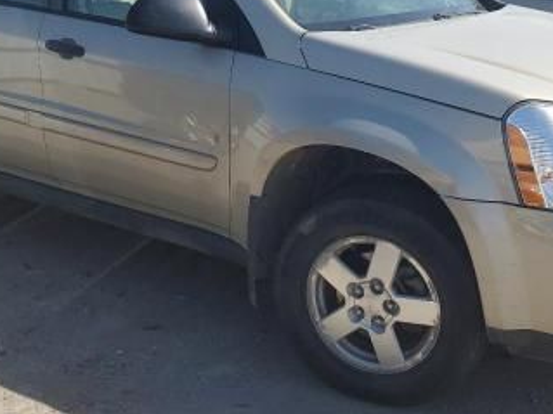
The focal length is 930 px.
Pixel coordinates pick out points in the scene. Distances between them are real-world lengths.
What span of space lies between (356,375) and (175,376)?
2.47 feet

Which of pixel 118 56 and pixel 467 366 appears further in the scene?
pixel 118 56

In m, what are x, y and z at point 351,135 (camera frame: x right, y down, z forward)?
(0.26, -0.25, 3.26)

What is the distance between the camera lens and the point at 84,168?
435 cm

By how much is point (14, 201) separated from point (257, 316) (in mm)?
2398

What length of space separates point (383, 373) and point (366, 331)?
16 cm

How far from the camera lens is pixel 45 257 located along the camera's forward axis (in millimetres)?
5075

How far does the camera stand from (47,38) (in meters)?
4.31

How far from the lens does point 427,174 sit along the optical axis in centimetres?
310

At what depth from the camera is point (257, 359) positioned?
3.91 m

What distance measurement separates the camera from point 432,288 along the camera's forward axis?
3220 mm

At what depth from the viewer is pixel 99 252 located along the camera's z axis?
5.11 m

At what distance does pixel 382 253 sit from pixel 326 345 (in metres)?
0.46

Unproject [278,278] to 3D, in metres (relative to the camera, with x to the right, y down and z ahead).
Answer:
(0.01, 0.27, 3.63)

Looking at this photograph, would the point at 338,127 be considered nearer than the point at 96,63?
Yes

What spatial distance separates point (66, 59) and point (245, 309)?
1.41 meters

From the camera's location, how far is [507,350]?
3.16 m

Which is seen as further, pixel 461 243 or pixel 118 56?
pixel 118 56

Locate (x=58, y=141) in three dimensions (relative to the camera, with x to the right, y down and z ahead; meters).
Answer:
(-1.02, -0.31, 4.39)

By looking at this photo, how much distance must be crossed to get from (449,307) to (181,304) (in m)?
1.66

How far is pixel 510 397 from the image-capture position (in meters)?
3.56
